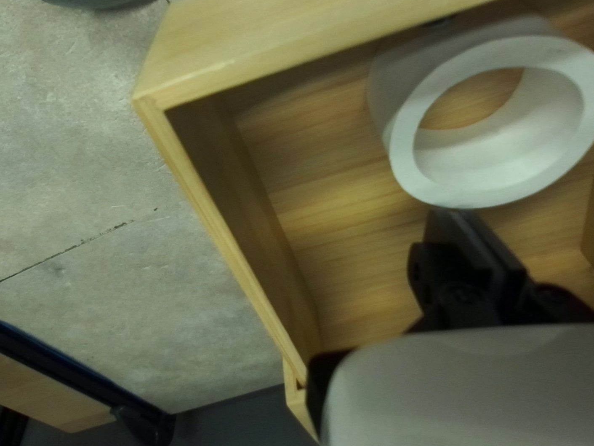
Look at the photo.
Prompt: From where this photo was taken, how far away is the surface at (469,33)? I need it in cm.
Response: 12.9 cm

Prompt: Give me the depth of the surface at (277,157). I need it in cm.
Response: 19.0 cm

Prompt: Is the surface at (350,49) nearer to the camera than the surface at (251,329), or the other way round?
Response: the surface at (350,49)

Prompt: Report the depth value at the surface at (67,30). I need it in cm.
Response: 23.0 cm

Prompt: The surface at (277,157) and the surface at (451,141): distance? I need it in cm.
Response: 6.9 cm

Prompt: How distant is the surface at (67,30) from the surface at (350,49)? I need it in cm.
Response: 16.1 cm

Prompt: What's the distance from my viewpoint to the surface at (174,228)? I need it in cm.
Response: 34.1 cm

